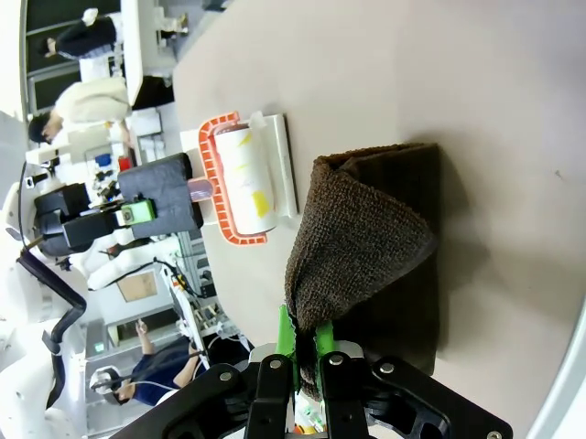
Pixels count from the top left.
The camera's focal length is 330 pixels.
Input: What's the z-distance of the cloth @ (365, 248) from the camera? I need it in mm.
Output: around 125 mm
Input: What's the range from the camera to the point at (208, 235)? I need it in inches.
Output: around 28.7 in
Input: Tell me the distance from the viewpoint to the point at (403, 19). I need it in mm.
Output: around 173 mm
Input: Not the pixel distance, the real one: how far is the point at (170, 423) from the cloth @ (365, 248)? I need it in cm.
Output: around 9.1 cm
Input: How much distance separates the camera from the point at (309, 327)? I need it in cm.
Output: around 12.9 cm
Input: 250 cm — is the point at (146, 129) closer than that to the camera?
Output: no
